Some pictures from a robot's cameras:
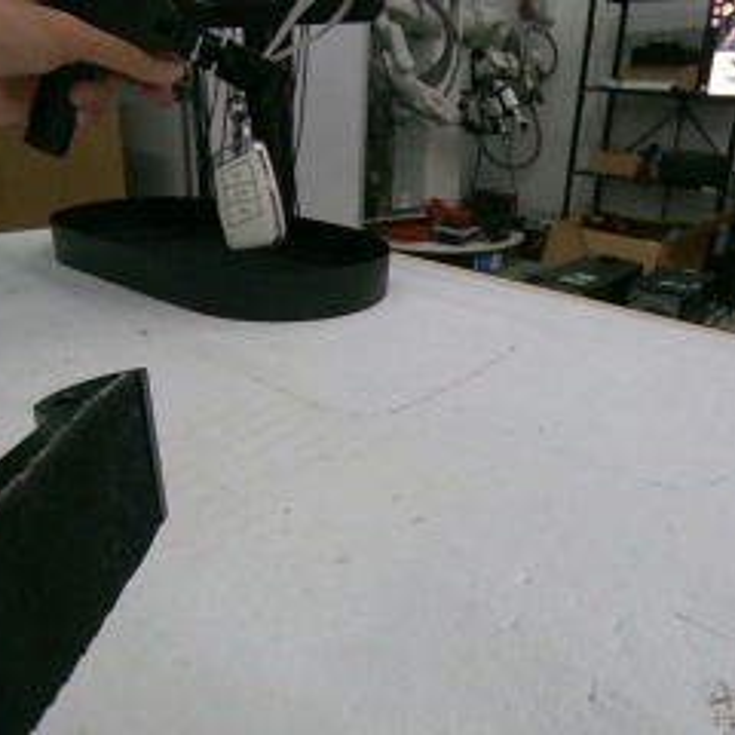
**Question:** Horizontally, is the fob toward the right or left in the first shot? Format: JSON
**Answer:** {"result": "left"}

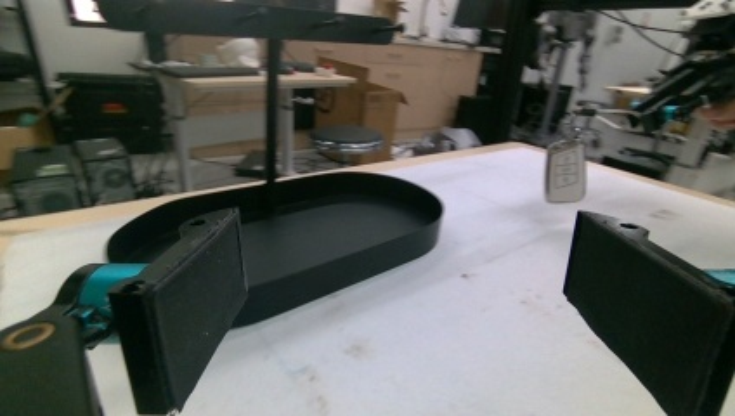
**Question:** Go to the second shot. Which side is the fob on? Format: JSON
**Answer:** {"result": "right"}

